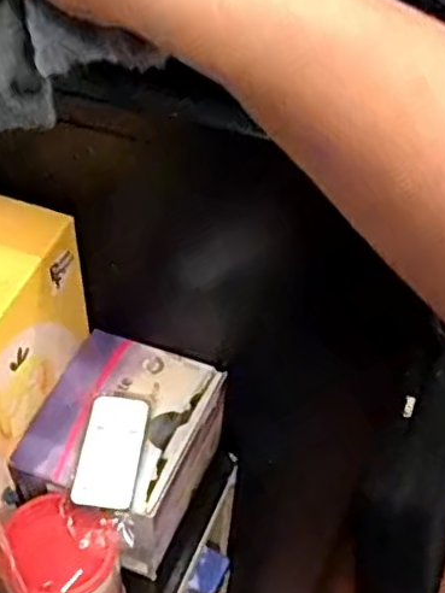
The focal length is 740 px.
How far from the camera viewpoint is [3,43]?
0.344 m

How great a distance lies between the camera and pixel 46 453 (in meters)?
0.476

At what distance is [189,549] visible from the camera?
555 mm

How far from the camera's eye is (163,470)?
18.62 inches

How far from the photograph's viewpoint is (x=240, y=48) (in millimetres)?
264

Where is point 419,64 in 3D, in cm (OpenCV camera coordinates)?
(5.9, -6.9, 26.3)

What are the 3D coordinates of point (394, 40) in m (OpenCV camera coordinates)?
(0.052, -0.078, 0.265)

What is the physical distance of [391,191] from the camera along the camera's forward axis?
0.277 metres

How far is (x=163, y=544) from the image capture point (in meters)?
0.505

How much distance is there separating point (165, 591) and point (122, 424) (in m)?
0.139

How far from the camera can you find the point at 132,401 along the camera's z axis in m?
0.498

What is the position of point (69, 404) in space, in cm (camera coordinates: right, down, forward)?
(-10.6, 7.5, 50.5)

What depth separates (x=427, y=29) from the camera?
27.6 cm
